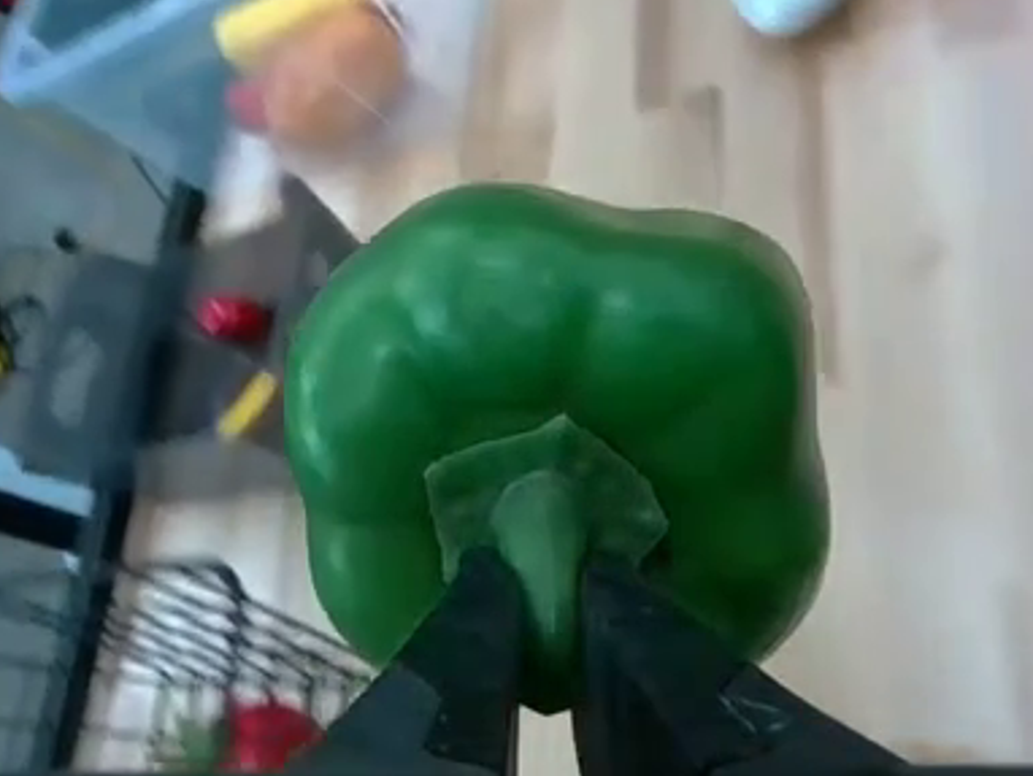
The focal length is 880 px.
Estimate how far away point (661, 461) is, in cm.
11.4
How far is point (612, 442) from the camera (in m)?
0.114
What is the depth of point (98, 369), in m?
0.520
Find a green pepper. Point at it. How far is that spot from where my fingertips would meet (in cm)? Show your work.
Where the fingertips would meet: pixel (546, 588), depth ≈ 11.0 cm
Green pepper: pixel (550, 385), depth ≈ 11.1 cm
Ahead = object depth - fingertip depth = 11.1 - 11.0 = 0.1 cm
Right of the fingertips ≈ 0.1 cm
Down from the fingertips ≈ -2.5 cm
Straight-line distance = √(ahead² + right² + down²) = √(0.1² + 0.1² + (-2.5)²) = 2.5 cm
